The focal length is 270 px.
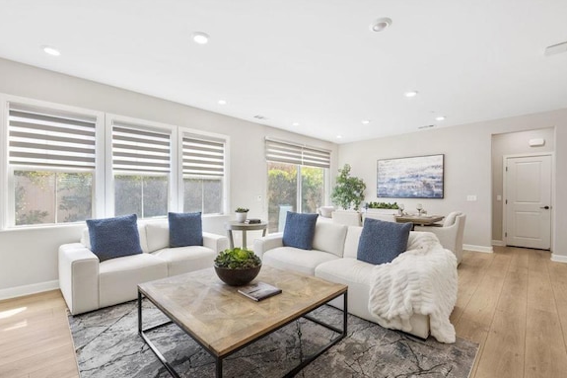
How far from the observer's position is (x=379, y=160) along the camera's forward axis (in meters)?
6.98

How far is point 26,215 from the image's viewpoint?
297cm

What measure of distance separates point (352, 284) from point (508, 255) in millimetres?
4601

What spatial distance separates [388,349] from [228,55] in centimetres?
305

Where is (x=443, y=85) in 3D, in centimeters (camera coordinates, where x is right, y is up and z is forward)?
(210, 136, 361)

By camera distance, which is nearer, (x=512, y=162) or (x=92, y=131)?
(x=92, y=131)

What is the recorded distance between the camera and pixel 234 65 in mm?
2992

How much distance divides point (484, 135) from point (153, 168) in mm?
6270

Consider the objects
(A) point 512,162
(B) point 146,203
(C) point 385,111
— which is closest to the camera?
(B) point 146,203

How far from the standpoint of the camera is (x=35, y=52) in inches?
105

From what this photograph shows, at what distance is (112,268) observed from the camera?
2673mm

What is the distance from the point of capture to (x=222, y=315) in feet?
5.32

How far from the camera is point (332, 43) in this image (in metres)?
2.58

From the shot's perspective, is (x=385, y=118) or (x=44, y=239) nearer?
(x=44, y=239)

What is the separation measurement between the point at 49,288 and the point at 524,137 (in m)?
8.80

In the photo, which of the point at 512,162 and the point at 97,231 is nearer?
the point at 97,231

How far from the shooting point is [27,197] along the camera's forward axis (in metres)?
2.99

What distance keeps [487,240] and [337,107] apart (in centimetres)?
408

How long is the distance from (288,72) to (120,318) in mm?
3148

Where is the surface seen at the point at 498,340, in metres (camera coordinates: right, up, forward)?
(1.76, -1.25, 2.23)

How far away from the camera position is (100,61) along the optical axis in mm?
2854

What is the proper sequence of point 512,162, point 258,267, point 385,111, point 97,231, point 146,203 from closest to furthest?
point 258,267
point 97,231
point 146,203
point 385,111
point 512,162

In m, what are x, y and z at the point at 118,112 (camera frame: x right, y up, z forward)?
(-2.28, 1.06, 3.61)
